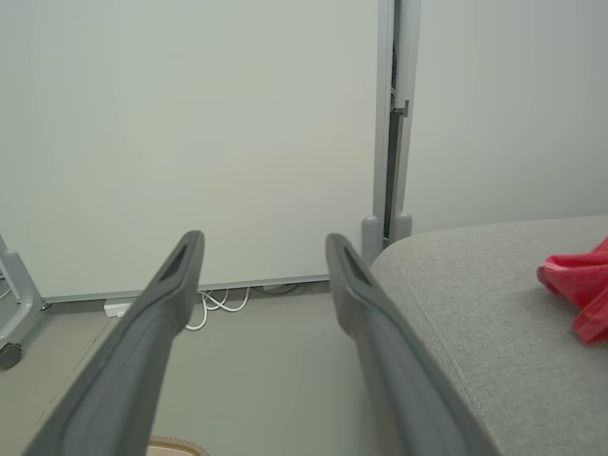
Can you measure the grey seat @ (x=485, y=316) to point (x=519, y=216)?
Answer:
Somewhere around 0.618 m.
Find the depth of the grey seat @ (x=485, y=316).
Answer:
It's roughly 0.311 m from the lens.
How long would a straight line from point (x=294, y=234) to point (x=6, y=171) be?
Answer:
Looks like 0.708 m.
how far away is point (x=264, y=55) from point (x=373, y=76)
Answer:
Roughly 0.222 m in a straight line.
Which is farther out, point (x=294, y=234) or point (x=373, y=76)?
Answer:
Point (x=294, y=234) sits farther back.
